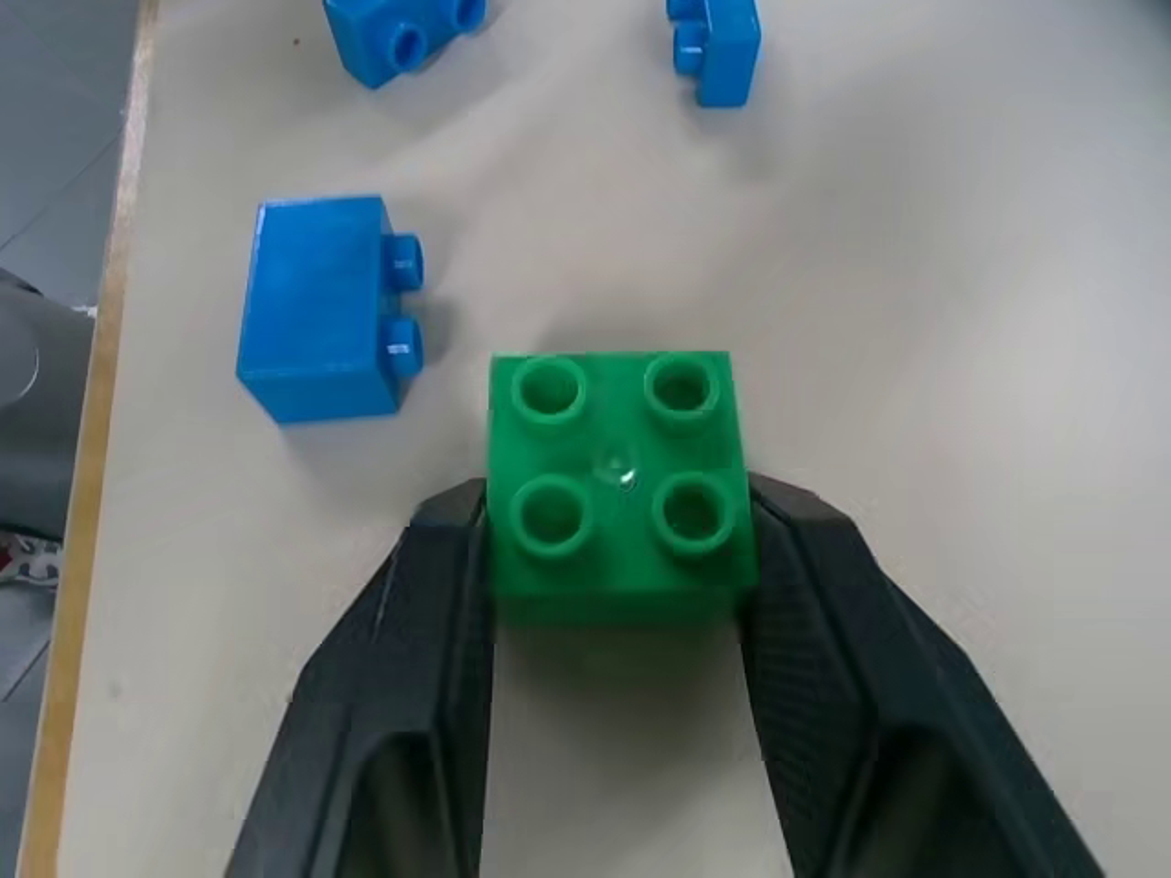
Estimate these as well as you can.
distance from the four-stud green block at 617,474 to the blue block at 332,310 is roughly 4.8 cm
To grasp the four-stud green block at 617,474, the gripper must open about 3.0 cm.
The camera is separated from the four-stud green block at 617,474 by 8.3 cm.
